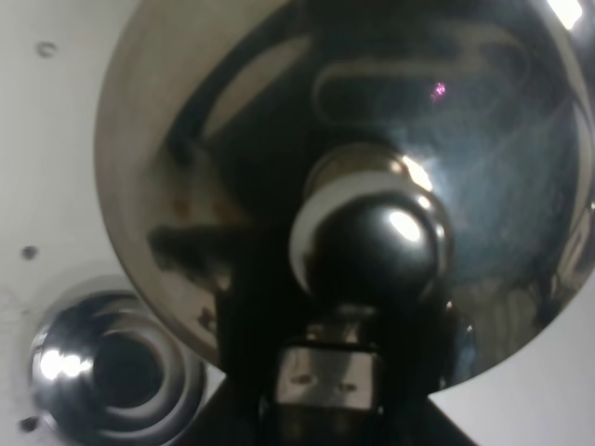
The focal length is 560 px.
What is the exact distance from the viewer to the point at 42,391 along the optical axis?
1.018ft

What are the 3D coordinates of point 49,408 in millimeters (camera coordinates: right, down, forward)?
(-134, 103, 311)

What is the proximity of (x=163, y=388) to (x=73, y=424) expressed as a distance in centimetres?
5.3

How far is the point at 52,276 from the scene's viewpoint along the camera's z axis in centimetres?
30.4

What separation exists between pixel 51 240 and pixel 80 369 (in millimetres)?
72

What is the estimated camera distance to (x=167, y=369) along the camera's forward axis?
30.8 centimetres

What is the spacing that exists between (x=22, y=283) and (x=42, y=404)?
0.067 m

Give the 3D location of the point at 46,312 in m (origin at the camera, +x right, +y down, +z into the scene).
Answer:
(-0.134, 0.050, 0.306)

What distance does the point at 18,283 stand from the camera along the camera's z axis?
305 millimetres

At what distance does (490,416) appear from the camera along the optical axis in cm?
31.8

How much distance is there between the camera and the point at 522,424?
1.042 feet

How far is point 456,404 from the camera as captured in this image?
0.316 meters

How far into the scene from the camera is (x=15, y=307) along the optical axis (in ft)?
1.004

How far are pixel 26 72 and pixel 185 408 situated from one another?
196 mm

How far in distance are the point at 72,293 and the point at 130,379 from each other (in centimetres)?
5.6

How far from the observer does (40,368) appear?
309mm

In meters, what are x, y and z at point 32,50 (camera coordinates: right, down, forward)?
(-0.136, -0.087, 0.294)

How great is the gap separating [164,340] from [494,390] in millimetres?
184
